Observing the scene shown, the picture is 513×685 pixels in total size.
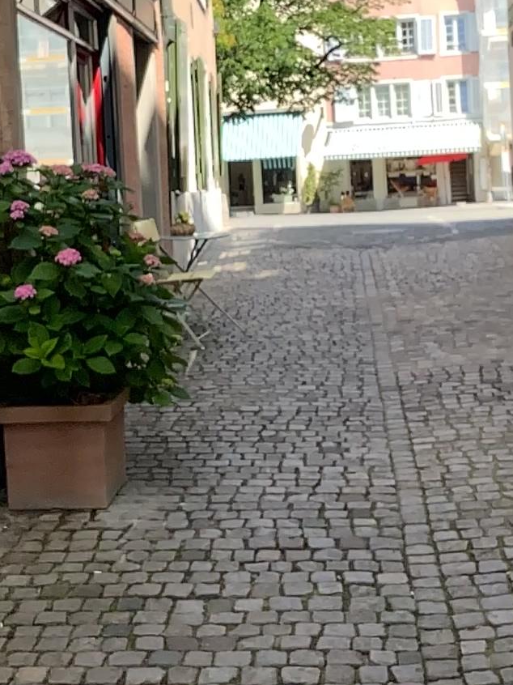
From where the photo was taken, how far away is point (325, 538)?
4451mm

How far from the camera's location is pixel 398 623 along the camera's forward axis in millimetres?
3745

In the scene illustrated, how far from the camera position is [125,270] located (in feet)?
16.2

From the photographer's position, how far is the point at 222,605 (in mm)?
3939

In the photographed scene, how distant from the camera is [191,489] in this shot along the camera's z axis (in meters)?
5.01

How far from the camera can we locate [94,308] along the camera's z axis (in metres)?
4.87

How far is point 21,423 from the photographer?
4785 mm
